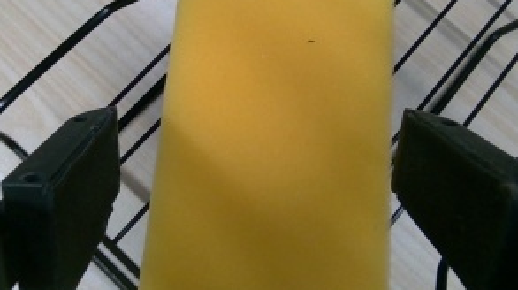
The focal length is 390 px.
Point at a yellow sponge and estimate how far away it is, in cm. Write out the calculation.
Location: (267, 234)
Opposite edges: (161, 131), (387, 138)
Span in pixels = sqrt((387 - 161)**2 + (138 - 131)**2) = 226 px
Actual span ~ 5.9 cm
Depth = focal length * actual span / span in pixels = 390 * 5.9 / 226 = 10.2 cm
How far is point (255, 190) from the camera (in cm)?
10.6
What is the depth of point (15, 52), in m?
0.178
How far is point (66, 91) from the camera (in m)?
0.176
